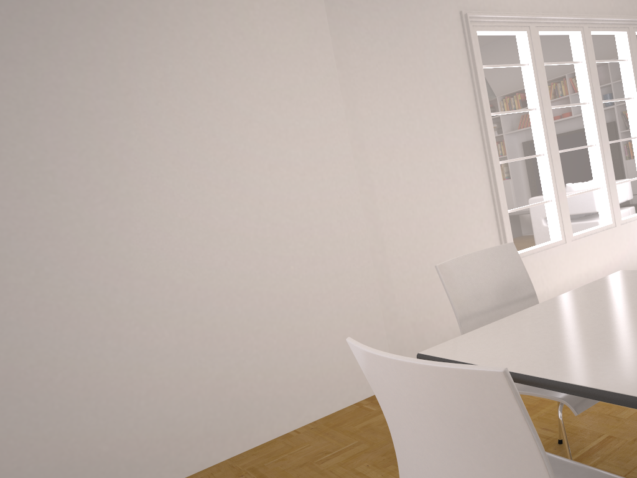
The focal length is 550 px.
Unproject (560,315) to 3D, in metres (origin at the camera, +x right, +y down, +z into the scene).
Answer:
(0.83, 0.30, 1.90)

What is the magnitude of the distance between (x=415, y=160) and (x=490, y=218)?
87 centimetres

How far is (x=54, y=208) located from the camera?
2588 mm

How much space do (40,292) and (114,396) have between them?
61cm

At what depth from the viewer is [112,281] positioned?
2.70 metres

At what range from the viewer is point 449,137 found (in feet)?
13.8

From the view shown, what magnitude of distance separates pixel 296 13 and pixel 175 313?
75.2 inches

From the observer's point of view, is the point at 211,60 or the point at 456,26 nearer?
the point at 211,60

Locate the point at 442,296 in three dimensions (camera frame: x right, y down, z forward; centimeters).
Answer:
(92, 51, 407)

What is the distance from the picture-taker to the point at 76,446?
258cm

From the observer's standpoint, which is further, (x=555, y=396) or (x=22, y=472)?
(x=22, y=472)

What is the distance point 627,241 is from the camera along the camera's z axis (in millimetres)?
5384

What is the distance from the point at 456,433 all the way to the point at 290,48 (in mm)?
2700

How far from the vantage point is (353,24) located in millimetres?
3792

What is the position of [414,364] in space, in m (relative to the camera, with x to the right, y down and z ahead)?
(0.19, 0.26, 1.07)

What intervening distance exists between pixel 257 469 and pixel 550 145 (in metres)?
3.68

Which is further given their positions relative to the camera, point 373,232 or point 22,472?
point 373,232

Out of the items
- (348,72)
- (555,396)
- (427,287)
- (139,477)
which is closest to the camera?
(555,396)

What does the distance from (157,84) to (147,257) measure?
2.96 ft

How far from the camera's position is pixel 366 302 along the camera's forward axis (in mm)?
3488

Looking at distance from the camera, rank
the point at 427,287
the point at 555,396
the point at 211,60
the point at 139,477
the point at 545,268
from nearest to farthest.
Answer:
1. the point at 555,396
2. the point at 139,477
3. the point at 211,60
4. the point at 427,287
5. the point at 545,268

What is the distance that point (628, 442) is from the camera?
2.36m

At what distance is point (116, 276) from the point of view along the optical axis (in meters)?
2.71
